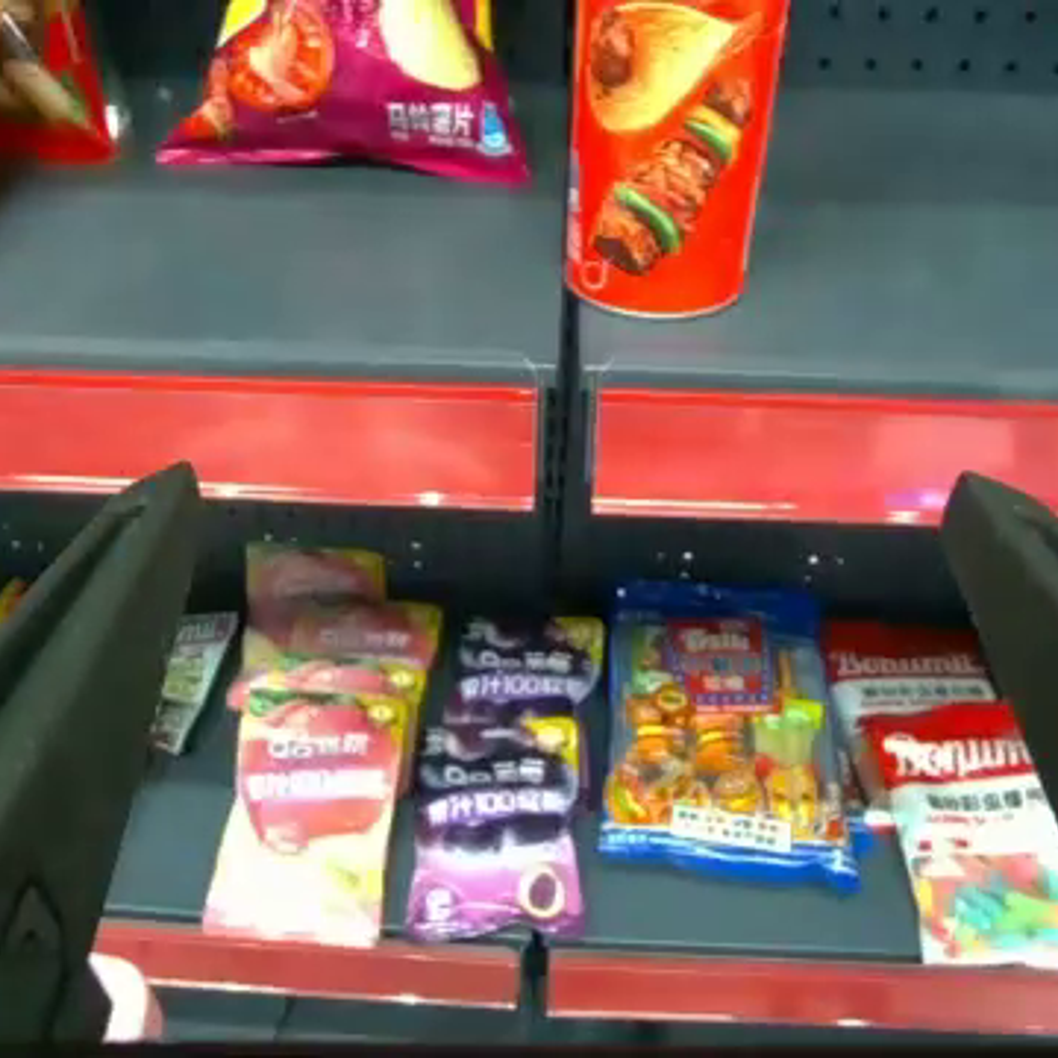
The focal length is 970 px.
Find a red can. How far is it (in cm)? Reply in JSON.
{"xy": [677, 148], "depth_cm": 30.0}
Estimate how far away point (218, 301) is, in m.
0.34
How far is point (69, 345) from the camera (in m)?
0.32
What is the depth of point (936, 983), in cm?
57.3
